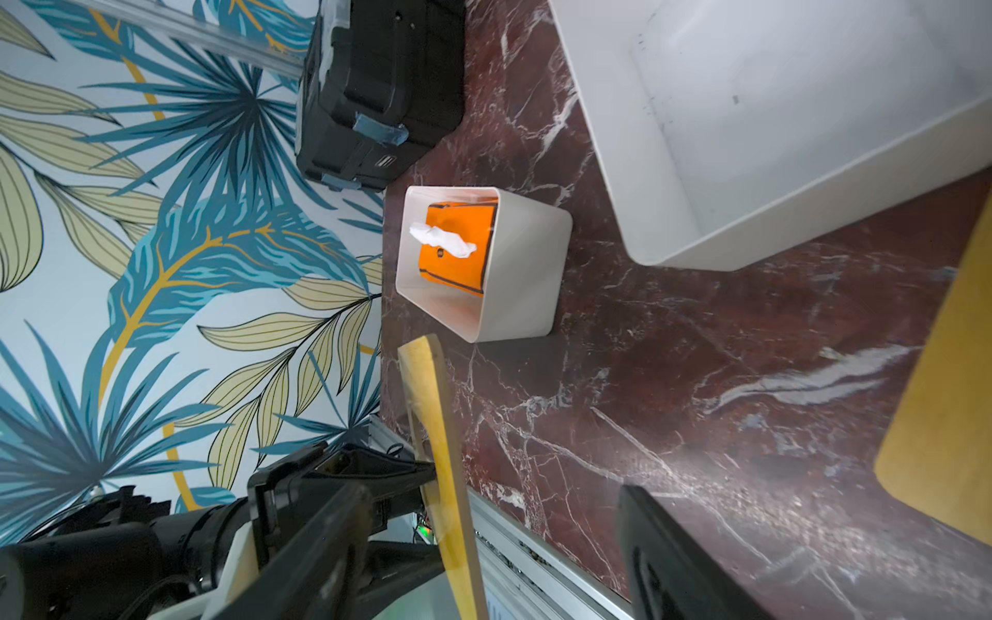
| required lateral move for the white tissue box @ (511, 313) | right |
| the white tissue box @ (511, 313) ahead of fingertips along the gripper's axis | 9 inches |
